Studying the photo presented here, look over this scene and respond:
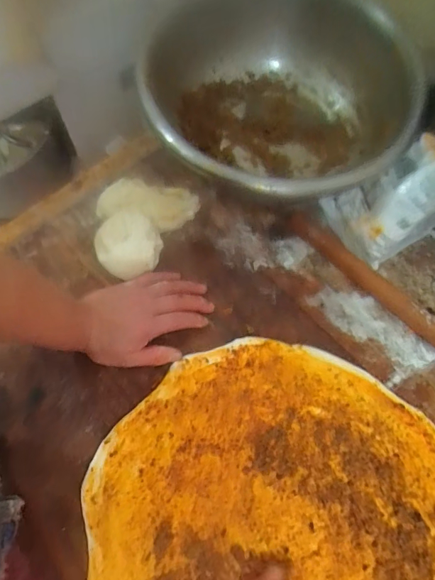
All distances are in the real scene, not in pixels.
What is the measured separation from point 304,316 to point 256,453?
16.8cm

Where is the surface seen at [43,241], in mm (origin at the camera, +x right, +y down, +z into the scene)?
(-219, -61, 499)

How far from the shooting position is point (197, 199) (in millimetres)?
510

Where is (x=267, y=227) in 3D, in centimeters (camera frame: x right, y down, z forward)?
(6.6, -8.2, 52.6)

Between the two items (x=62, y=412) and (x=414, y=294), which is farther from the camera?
(x=414, y=294)

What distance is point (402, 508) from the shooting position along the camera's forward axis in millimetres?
419

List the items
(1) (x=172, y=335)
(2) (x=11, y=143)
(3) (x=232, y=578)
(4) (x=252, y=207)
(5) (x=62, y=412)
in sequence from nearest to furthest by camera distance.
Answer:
(3) (x=232, y=578)
(5) (x=62, y=412)
(1) (x=172, y=335)
(4) (x=252, y=207)
(2) (x=11, y=143)

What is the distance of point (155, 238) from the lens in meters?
0.465

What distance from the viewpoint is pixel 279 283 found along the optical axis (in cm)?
50.9

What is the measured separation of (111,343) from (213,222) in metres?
0.206

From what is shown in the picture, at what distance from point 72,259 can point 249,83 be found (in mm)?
370

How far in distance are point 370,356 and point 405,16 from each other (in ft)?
1.828

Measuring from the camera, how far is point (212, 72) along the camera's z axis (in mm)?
577

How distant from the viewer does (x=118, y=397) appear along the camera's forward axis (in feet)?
1.449

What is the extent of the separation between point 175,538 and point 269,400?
163mm

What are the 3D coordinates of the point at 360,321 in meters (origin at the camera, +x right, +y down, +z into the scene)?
(0.173, 0.037, 0.494)

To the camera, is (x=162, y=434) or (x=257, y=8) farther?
(x=257, y=8)

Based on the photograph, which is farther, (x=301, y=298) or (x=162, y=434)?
(x=301, y=298)

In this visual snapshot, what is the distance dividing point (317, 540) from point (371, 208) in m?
0.367

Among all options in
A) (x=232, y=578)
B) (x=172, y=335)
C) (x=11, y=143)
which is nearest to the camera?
(x=232, y=578)

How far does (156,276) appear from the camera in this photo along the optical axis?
474mm

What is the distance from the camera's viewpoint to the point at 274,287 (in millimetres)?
507

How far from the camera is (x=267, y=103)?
597 mm
